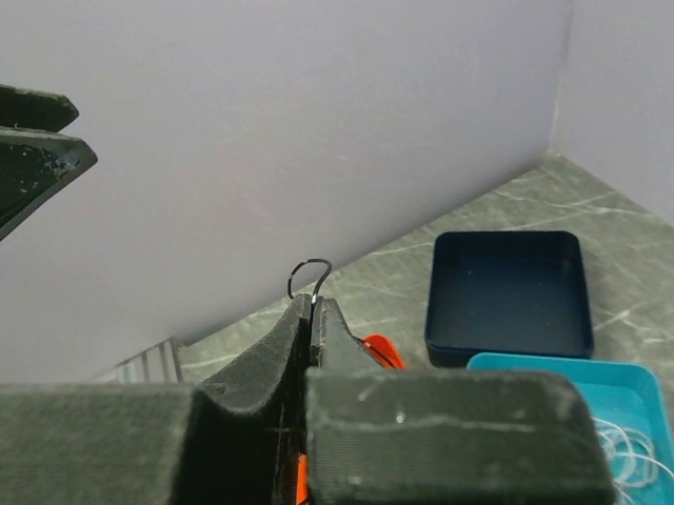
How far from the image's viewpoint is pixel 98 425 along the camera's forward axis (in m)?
0.032

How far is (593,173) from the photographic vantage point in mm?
723

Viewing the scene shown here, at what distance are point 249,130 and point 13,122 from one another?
1.095 ft

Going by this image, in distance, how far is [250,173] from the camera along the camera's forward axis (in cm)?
58.2

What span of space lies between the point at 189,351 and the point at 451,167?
1.626ft

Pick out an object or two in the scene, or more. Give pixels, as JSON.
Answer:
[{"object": "single dark strand", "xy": [310, 271]}]

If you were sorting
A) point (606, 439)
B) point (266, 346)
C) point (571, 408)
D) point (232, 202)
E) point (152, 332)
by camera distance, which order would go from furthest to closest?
point (152, 332) > point (232, 202) > point (606, 439) > point (266, 346) > point (571, 408)

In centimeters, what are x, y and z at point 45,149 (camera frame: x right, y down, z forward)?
(-11.8, -4.1, 18.2)

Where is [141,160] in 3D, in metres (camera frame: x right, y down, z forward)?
(-0.222, -0.105, 0.515)

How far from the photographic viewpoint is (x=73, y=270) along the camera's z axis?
1.860ft

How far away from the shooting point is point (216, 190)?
0.578 metres

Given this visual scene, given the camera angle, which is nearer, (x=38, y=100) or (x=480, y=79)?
(x=38, y=100)

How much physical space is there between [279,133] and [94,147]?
0.208 metres

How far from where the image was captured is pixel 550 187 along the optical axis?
0.726 m

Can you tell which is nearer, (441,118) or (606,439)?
(606,439)

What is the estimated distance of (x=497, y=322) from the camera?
1.950 feet

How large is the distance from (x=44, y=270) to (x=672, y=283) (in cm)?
77.9

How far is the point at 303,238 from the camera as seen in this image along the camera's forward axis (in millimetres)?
685
